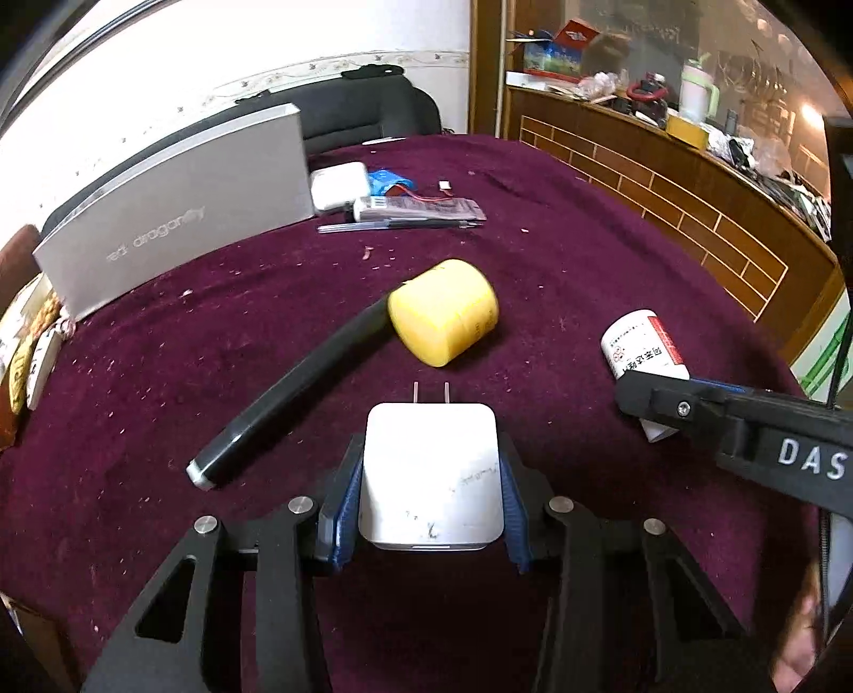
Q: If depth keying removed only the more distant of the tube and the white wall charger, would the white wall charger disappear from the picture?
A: no
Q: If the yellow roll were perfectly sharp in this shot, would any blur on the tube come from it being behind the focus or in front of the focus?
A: behind the focus
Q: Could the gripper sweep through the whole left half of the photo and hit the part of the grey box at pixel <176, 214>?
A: yes
